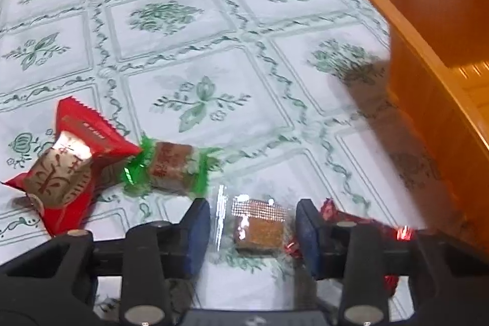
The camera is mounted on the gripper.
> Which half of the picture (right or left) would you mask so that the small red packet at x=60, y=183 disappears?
Left.
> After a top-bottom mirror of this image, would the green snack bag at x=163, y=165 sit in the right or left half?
Left.
